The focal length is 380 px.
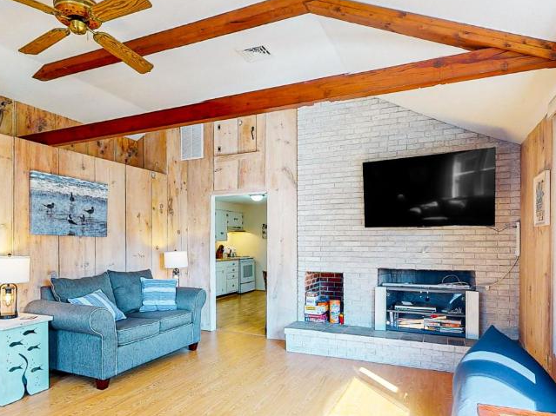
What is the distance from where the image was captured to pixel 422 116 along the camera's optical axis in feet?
14.7

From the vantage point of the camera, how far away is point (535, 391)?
2013mm

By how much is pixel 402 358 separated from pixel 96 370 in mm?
2973

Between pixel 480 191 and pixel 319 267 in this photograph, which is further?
pixel 319 267

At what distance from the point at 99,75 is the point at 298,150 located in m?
2.44

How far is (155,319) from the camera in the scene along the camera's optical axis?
149 inches

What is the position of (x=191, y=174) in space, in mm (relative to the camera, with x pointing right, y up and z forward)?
(-1276, 461, 5599)

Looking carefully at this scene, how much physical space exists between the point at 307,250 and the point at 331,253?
0.31 meters

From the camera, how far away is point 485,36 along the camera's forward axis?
249 centimetres

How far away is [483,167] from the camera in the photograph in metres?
4.06

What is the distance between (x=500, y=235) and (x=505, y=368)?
2207mm

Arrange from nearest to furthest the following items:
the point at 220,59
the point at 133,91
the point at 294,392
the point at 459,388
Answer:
the point at 459,388 < the point at 294,392 < the point at 220,59 < the point at 133,91

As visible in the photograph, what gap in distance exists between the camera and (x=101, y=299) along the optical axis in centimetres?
376

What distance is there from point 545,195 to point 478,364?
1.27m

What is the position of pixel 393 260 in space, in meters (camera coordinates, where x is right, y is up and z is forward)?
(1.32, -0.63, 4.48)

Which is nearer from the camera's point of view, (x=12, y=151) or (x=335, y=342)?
(x=12, y=151)

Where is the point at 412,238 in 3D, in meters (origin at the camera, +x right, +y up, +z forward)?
(1.52, -0.37, 4.43)

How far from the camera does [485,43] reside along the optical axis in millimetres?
2530

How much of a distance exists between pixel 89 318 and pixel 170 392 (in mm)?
934

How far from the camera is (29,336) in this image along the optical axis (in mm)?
2981

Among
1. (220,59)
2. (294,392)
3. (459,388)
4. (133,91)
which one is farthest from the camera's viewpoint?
(133,91)

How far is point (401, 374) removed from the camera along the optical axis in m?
3.64

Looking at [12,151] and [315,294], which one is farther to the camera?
[315,294]
